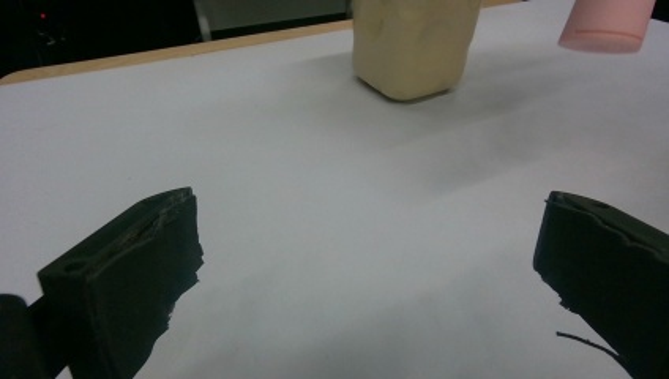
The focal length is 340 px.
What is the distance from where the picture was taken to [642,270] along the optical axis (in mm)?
63

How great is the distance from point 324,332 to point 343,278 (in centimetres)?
2.8

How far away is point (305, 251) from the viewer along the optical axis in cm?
17.9

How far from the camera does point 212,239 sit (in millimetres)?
185

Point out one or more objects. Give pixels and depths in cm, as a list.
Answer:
- container (414,48): 25.7 cm

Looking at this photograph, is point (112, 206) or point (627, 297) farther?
point (112, 206)

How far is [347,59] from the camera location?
367 mm

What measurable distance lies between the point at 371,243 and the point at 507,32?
1.309ft

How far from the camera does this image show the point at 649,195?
213 millimetres

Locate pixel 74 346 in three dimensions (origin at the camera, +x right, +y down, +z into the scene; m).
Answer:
(-0.043, 0.026, 0.056)

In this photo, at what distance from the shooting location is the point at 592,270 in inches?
2.88

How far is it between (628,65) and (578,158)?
0.22 meters

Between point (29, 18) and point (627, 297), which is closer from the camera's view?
point (627, 297)

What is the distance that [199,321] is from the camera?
0.15m

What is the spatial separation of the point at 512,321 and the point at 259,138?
0.20 meters

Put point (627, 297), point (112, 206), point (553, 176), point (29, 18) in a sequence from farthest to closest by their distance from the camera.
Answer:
1. point (29, 18)
2. point (553, 176)
3. point (112, 206)
4. point (627, 297)

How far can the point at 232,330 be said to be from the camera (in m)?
0.15

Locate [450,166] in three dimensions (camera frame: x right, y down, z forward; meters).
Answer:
(0.080, -0.015, 0.232)
